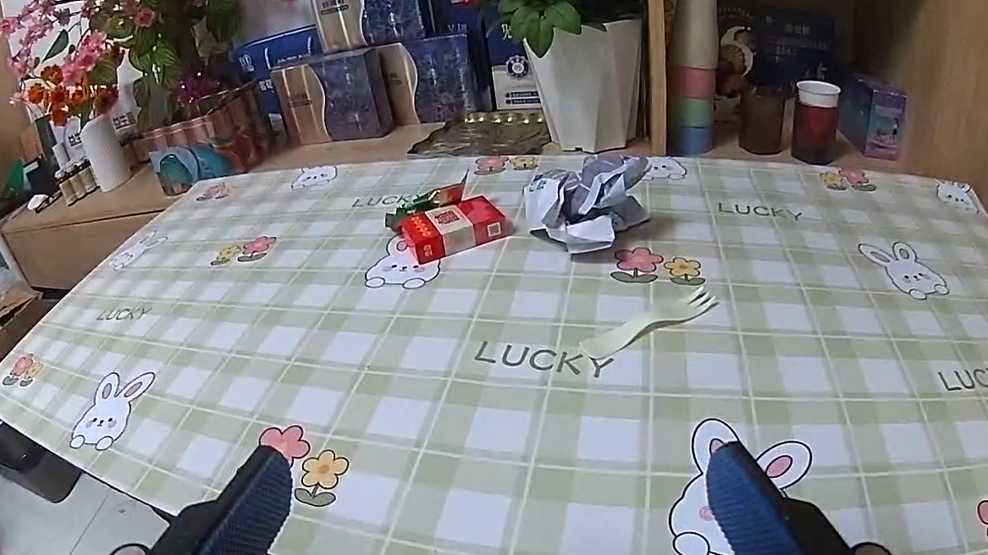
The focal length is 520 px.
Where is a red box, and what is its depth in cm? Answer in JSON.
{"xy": [446, 231], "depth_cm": 46.5}
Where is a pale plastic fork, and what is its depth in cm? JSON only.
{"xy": [691, 308], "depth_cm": 37.7}
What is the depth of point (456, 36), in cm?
81.0
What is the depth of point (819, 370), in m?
0.309
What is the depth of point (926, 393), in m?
0.271
